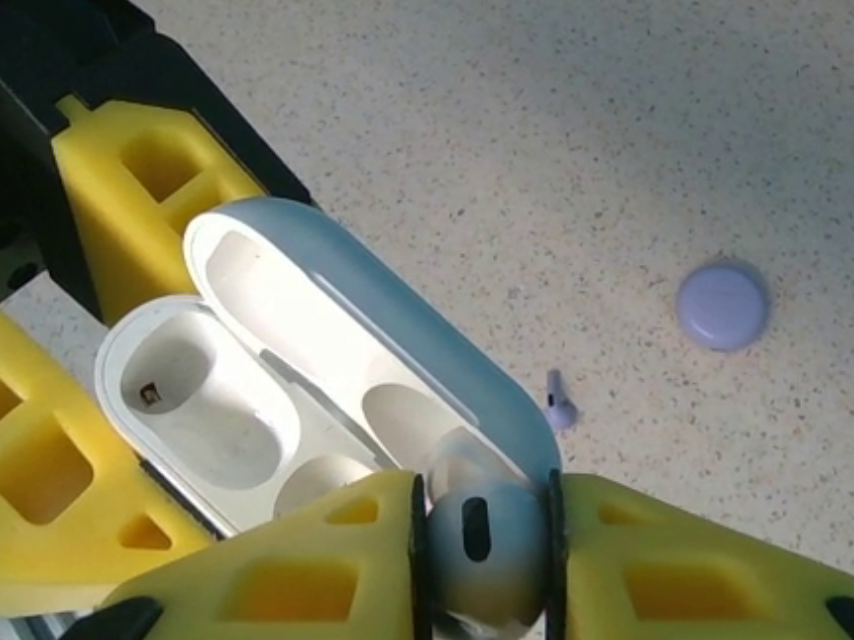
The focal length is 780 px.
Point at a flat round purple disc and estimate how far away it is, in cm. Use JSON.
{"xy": [720, 306], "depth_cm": 42.5}
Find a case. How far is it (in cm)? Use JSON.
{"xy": [214, 409], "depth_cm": 10.5}
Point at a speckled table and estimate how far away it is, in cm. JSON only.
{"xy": [791, 2], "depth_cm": 52.6}
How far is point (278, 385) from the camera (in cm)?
10.5
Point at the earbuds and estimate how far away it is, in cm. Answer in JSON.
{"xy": [484, 555], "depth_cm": 7.8}
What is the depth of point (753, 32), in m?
0.52
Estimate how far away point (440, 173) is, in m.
0.51
